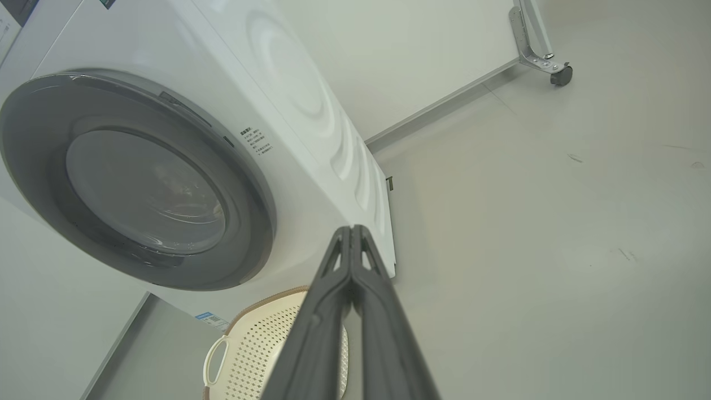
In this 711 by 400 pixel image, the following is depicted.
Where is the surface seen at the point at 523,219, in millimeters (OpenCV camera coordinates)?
(369, 43, 612)

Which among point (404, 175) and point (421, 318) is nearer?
point (421, 318)

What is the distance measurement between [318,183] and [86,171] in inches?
17.88

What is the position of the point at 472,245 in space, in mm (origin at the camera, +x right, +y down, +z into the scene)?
(266, 103, 636)

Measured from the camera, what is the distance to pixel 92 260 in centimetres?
125.8

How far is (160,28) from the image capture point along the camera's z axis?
34.0cm

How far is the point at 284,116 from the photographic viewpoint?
0.473 metres

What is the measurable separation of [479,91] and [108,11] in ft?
3.756

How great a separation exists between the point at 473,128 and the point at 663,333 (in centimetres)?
72.9

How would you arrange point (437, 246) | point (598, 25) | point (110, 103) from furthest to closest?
point (598, 25) > point (437, 246) > point (110, 103)

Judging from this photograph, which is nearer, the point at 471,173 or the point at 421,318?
the point at 421,318

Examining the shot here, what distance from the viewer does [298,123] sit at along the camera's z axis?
1.667 feet

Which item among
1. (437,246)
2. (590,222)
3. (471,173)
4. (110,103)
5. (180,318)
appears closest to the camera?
(110,103)

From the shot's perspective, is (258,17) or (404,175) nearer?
(258,17)

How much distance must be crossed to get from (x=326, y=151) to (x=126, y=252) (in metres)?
0.495

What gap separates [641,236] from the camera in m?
0.463

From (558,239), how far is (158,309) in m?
1.649

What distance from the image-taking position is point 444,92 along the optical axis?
3.458 ft

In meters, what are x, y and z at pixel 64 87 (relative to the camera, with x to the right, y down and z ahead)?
(-0.403, -0.155, 0.365)

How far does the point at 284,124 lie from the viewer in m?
0.460

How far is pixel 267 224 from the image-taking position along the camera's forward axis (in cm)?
50.2

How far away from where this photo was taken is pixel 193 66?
0.369 m

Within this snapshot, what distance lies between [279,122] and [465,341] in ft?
1.628
